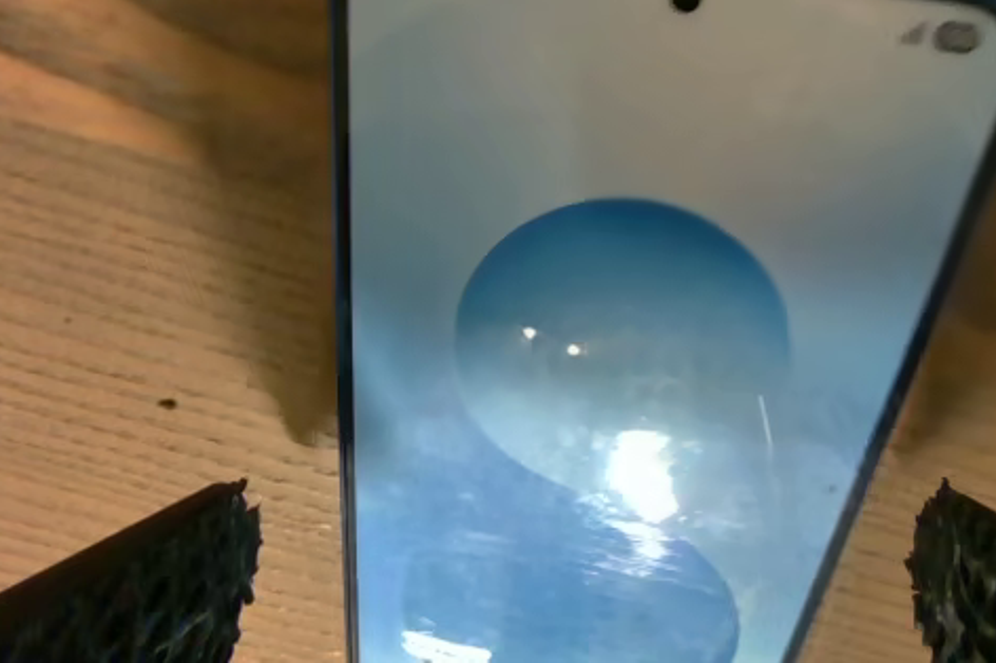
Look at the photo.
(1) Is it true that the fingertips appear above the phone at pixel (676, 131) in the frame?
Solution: no
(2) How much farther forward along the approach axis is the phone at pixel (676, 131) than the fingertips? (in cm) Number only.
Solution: 0.8
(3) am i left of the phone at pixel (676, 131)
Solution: yes
